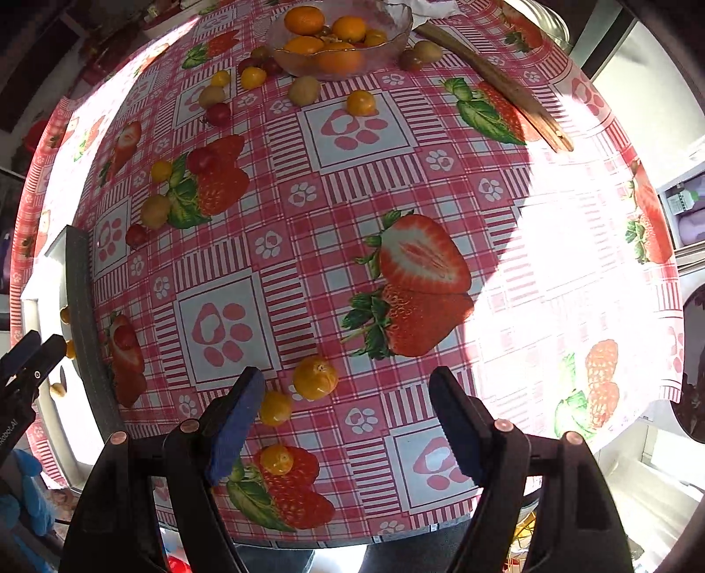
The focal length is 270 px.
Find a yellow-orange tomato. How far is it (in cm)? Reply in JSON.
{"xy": [314, 374], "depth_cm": 14.2}
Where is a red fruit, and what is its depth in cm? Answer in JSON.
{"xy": [419, 259], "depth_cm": 15.8}
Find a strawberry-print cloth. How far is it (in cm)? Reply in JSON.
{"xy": [537, 221], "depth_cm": 15.2}
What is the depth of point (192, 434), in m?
0.066
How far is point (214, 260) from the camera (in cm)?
17.3
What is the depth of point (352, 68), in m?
0.145
